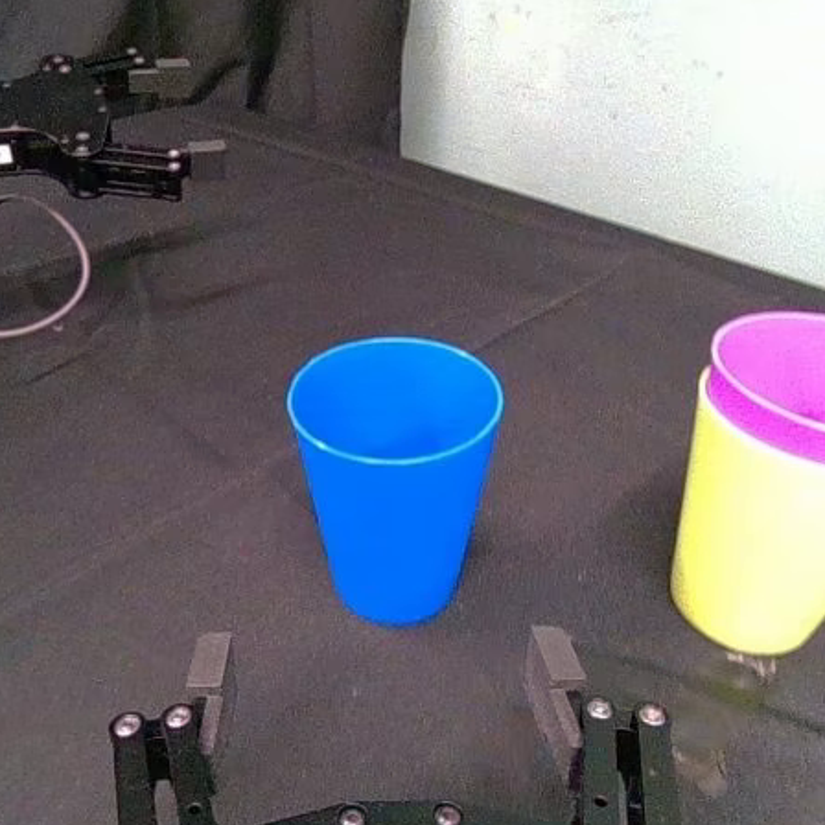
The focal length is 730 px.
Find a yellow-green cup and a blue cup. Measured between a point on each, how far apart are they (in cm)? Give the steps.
Yellow-green cup: at (761, 540), depth ≈ 20.0 cm
Blue cup: at (396, 485), depth ≈ 19.8 cm
Difference in the image plane ≈ 10.3 cm
Depth difference = 20.0 - 19.8 = 0.2 cm
Total distance = √(difference in the image plane² + depth difference²) = √(10.3² + 0.2²) = 10.3 cm
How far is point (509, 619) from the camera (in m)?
0.248
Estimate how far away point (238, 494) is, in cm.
30.6
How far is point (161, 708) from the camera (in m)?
0.228
